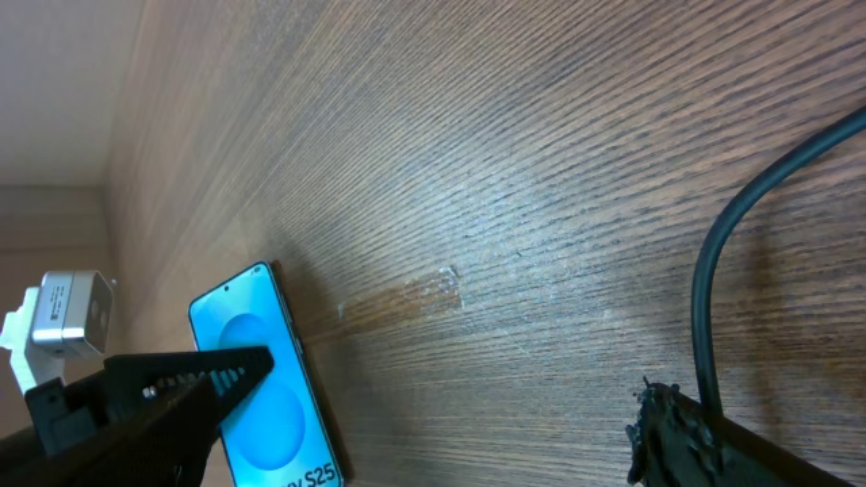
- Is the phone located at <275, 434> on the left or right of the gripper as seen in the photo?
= left
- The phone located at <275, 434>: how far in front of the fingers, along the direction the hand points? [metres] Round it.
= 0.11
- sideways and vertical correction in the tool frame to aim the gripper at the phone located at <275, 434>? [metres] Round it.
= left: 0.09; down: 0.13
